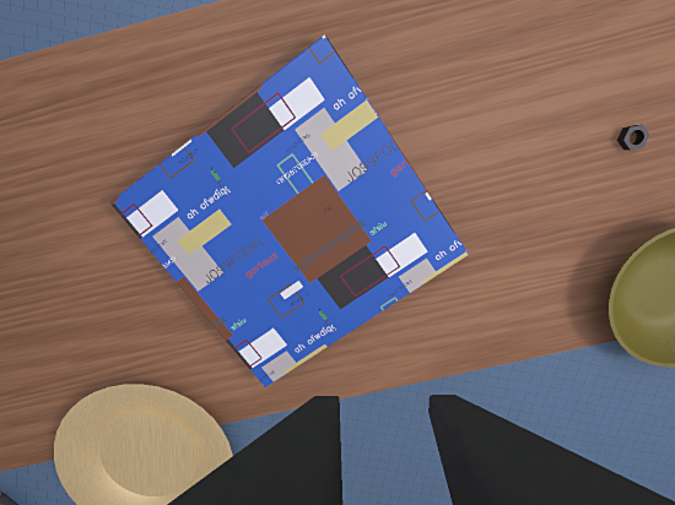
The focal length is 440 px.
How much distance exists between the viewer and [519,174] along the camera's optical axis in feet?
1.09

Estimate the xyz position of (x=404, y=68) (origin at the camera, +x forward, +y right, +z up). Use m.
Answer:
(0.314, 0.047, 0.130)

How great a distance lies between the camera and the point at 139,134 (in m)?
0.33

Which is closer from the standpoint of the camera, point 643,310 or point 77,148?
point 77,148

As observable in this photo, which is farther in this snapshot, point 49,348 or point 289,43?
point 49,348

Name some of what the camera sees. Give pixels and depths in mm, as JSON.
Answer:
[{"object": "bowl", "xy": [674, 297], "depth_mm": 351}, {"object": "plate", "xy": [135, 451], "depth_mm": 385}, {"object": "nut", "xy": [638, 141], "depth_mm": 322}, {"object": "box", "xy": [292, 216], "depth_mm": 317}]

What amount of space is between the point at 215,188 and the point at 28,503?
352 mm

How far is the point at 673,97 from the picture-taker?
0.32 m

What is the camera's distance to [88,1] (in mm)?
305

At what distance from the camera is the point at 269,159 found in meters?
0.31

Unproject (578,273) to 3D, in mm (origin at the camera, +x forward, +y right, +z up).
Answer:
(351, 191, -17)

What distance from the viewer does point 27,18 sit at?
307 millimetres

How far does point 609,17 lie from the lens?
307mm

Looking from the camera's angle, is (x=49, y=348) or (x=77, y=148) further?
(x=49, y=348)

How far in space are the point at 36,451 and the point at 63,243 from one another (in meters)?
0.20

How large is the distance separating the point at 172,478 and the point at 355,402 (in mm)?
179

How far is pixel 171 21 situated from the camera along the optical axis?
30.7 centimetres

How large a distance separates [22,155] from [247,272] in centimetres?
18.8
